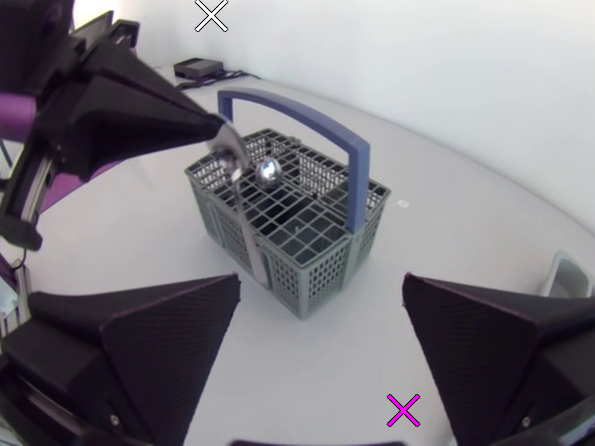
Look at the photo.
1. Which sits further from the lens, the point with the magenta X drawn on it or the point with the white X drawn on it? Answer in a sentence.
When the point with the white X drawn on it and the point with the magenta X drawn on it are compared by camera distance, the farther is the point with the white X drawn on it.
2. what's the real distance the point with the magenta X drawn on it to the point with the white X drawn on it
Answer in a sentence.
The straight-line distance between the point with the magenta X drawn on it and the point with the white X drawn on it is 53.6 inches.
